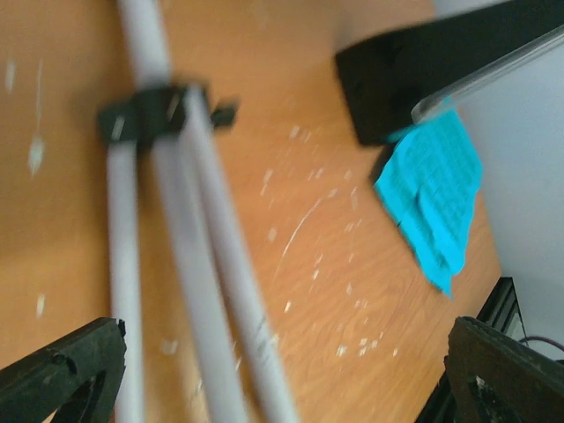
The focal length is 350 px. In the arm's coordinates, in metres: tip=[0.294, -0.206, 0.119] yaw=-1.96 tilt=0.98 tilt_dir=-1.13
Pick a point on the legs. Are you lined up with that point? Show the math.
Legs: pixel (207, 300)
Going straight down, the gripper lands at: (132, 318)
Gap right in the picture ≈ 0.028 m
Gap up in the picture ≈ 0.009 m
Picture right, in the arm's axes = (cos(yaw), sin(yaw)) = (cos(-1.96), sin(-1.96)) = (-0.379, -0.925)
Picture up, in the arm's axes = (-sin(yaw), cos(yaw)) = (0.925, -0.379)
Move = gap right × picture right + gap up × picture up = 0.028 × (-0.379, -0.925) + 0.009 × (0.925, -0.379) = (-0.002, -0.029) m
New position = tip + move = (0.294, -0.206) + (-0.002, -0.029) = (0.292, -0.235) m
Distance to move = √((-0.002)² + (-0.029)²) = 0.029 m
Lined up (within 0.02 m)? 0.029 ≥ 0.02, so no
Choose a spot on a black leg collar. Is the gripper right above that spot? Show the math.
Black leg collar: pixel (154, 110)
Going straight down, the gripper lands at: (132, 318)
Gap right in the picture ≈ -0.007 m (as if seen from straight overhead; perspective puts the point's pixel right of the landing spot)
Gap up in the picture ≈ 0.100 m
Picture right, in the arm's axes = (cos(yaw), sin(yaw)) = (cos(-1.96), sin(-1.96)) = (-0.379, -0.925)
Picture up, in the arm's axes = (-sin(yaw), cos(yaw)) = (0.925, -0.379)
Move = gap right × picture right + gap up × picture up = -0.007 × (-0.379, -0.925) + 0.100 × (0.925, -0.379) = (0.095, -0.031) m
New position = tip + move = (0.294, -0.206) + (0.095, -0.031) = (0.389, -0.237) m
Distance to move = √(0.095² + (-0.031)²) = 0.100 m
Lined up (within 0.02 m)? 0.100 ≥ 0.02, so no
